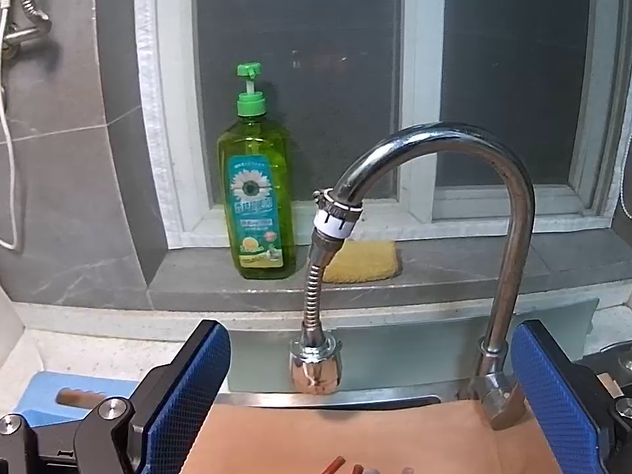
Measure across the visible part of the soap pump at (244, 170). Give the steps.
Physical size ≈ 8.5 cm
Endpoints: (220, 172), (288, 168)
Apparent size = √((288 − 220)² + (172 − 168)²) = 68 px
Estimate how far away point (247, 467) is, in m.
0.341
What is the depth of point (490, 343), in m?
0.406
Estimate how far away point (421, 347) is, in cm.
46.4
